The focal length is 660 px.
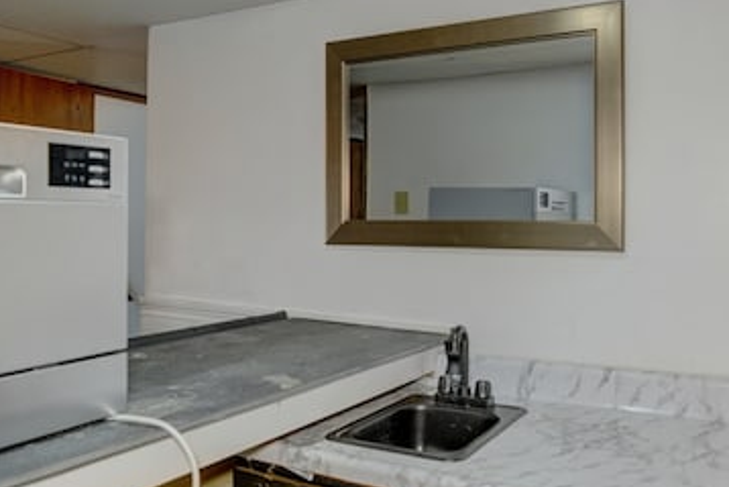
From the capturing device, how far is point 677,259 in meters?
1.53

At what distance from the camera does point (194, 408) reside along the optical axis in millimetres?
1148

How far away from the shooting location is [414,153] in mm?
1970

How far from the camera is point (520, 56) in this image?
1.78 metres

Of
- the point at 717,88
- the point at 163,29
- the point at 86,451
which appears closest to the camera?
the point at 86,451

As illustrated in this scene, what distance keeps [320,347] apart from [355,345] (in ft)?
0.30

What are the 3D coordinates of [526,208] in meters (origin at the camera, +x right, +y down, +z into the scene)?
(0.44, -0.09, 1.75)

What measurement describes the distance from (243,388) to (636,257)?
3.24 ft

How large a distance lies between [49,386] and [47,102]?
2805 millimetres

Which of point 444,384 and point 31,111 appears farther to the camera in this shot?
point 31,111

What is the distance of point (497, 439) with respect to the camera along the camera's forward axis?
1.38 metres

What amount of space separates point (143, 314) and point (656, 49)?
6.50ft

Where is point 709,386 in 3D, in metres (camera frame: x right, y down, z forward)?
(0.81, 0.34, 1.45)

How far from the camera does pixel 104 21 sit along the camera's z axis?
8.22 feet

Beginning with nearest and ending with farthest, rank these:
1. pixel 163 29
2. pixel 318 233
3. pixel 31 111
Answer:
pixel 318 233
pixel 163 29
pixel 31 111

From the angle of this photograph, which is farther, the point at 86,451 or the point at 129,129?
the point at 129,129

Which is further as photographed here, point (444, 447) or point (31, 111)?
point (31, 111)

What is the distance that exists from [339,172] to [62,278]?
121 centimetres

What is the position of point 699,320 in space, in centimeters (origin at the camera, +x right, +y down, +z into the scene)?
(81, 19, 150)

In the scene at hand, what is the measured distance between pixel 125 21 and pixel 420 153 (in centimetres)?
126

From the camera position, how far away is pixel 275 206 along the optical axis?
2.22m

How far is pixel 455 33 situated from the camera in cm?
185

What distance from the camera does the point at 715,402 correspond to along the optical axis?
4.73 ft
